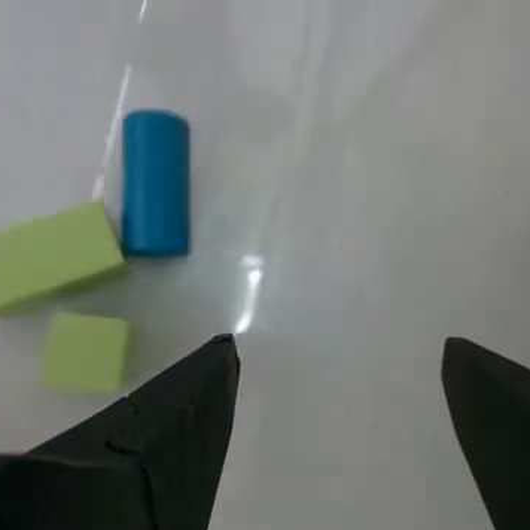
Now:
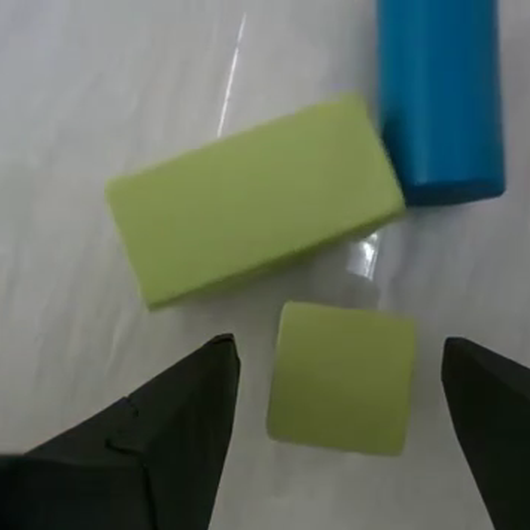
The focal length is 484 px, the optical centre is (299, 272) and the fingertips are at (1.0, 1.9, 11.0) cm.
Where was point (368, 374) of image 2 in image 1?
[101, 349]
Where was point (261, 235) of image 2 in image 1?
[40, 278]
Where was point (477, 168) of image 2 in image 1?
[170, 240]
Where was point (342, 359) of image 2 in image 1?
[87, 342]
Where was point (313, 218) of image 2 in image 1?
[71, 268]
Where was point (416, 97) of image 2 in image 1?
[138, 200]
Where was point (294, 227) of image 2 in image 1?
[60, 273]
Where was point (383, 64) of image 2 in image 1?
[124, 180]
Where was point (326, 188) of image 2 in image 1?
[80, 252]
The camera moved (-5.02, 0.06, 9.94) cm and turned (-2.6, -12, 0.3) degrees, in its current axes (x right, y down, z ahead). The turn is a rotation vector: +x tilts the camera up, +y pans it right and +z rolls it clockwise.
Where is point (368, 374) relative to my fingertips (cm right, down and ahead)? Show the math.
Match in image 1: (101, 349)
Lens distortion: small
Without the rotation = (101, 349) rotated by (2.6, 12, -0.3) degrees = (213, 323)
Shift in x = 213 - 368 = -155 px
Pixels from centre = 213 - 299 = -86 px
Depth = (focal length · move right - pixels from centre · move ahead) / shift = (484 · (-5.02) - (-86) · 9.94) / (-155) = (-2429.68 - (-854.84)) / (-155) = -1574.84 / (-155) = 10.2 cm
Right of the camera = (x - centre x) · depth / focal length = (368 - 299) · 10.2 / 484 = 1.5 cm
Down from the camera = (y - centre y) · depth / focal length = (374 - 272) · 10.2 / 484 = 2.1 cm
Offset = (right, down, depth) - fingertips = (1.5, 2.1, 10.2) - (1.0, 1.9, 11.0) = (0.5, 0.2, -0.8) cm
Is that point where the fingertips would close? yes
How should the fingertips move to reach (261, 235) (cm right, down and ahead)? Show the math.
Match in image 1: (40, 278)
Lens distortion: small
Without the rotation = (40, 278) rotated by (2.6, 12, -0.3) degrees = (159, 257)
Shift in x = 159 - 261 = -102 px
Pixels from centre = 159 - 299 = -140 px
Depth = (focal length · move right - pixels from centre · move ahead) / shift = (484 · (-5.02) - (-140) · 9.94) / (-102) = (-2429.68 - (-1391.6)) / (-102) = -1038.08 / (-102) = 10.2 cm
Right of the camera = (x - centre x) · depth / focal length = (261 - 299) · 10.2 / 484 = -0.8 cm
Down from the camera = (y - centre y) · depth / focal length = (235 - 272) · 10.2 / 484 = -0.8 cm
Offset = (right, down, depth) - fingertips = (-0.8, -0.8, 10.2) - (1.0, 1.9, 11.0) = (-1.8, -2.7, -0.8) cm
Is that point where the fingertips would close? no
